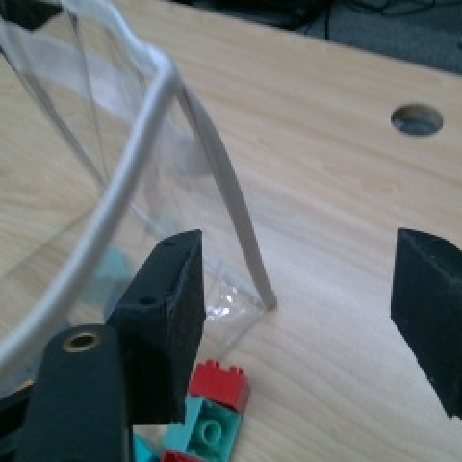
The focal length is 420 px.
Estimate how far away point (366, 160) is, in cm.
38.6
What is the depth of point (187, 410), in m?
0.25
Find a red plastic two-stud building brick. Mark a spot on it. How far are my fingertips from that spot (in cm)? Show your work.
Where the fingertips would meet: pixel (296, 255), depth ≈ 11.2 cm
Red plastic two-stud building brick: pixel (220, 384), depth ≈ 25.3 cm
Forward = object depth − fingertip depth = 25.3 − 11.2 = 14.1 cm
Right of the fingertips ≈ -3.5 cm
Down from the fingertips ≈ 8.6 cm
Total distance = √(forward² + right² + down²) = √(14.1² + (-3.5)² + 8.6²) = 16.9 cm
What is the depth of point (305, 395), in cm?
27.2
